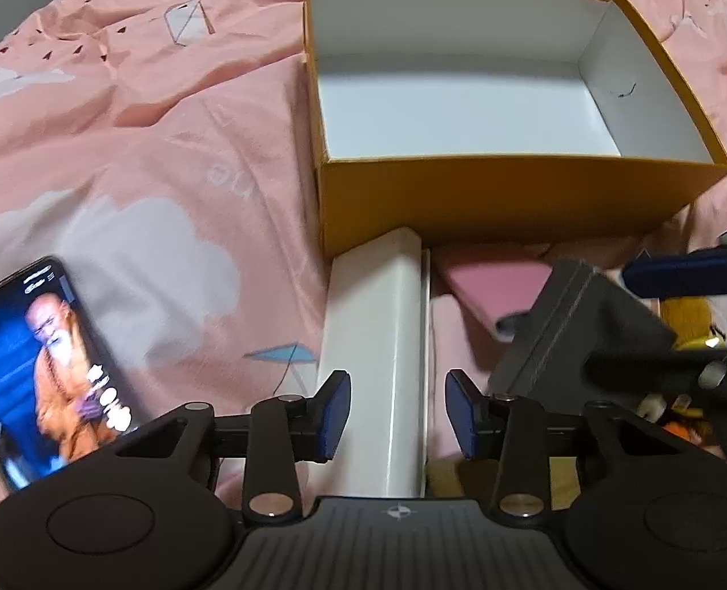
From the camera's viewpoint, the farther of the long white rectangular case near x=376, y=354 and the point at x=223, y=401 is the long white rectangular case near x=376, y=354.
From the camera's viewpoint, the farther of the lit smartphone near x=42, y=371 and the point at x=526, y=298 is the point at x=526, y=298.
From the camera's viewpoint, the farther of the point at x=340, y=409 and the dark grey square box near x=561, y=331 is the dark grey square box near x=561, y=331.
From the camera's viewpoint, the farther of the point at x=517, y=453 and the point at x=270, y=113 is the point at x=270, y=113.
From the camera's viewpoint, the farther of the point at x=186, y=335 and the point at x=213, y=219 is the point at x=213, y=219.
